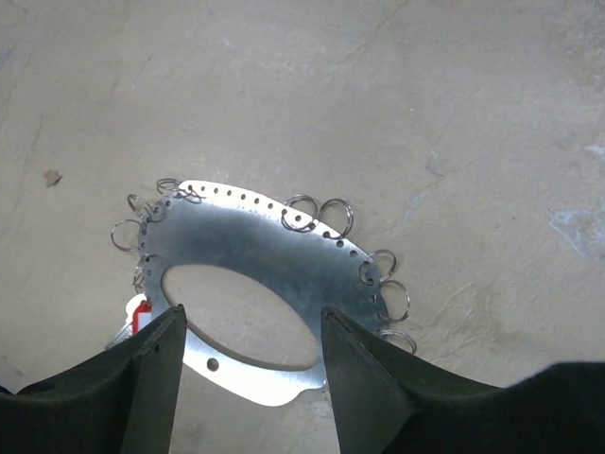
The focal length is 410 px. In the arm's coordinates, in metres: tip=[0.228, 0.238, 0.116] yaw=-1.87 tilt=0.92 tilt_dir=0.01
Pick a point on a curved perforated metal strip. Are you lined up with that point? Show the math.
Curved perforated metal strip: pixel (222, 232)
Going straight down, the gripper lands at: (316, 313)
Error right in the picture ≈ -0.060 m
Error up in the picture ≈ 0.051 m
Picture right, in the arm's axes = (cos(yaw), sin(yaw)) = (cos(-1.87), sin(-1.87)) = (-0.295, -0.956)
Picture up, in the arm's axes = (-sin(yaw), cos(yaw)) = (0.956, -0.295)
Move = error right × picture right + error up × picture up = -0.060 × (-0.295, -0.956) + 0.051 × (0.956, -0.295) = (0.066, 0.042) m
New position = tip + move = (0.228, 0.238) + (0.066, 0.042) = (0.294, 0.280) m
Distance to move = √(0.066² + 0.042²) = 0.078 m
Lined up (within 0.02 m)? 0.078 ≥ 0.02, so no
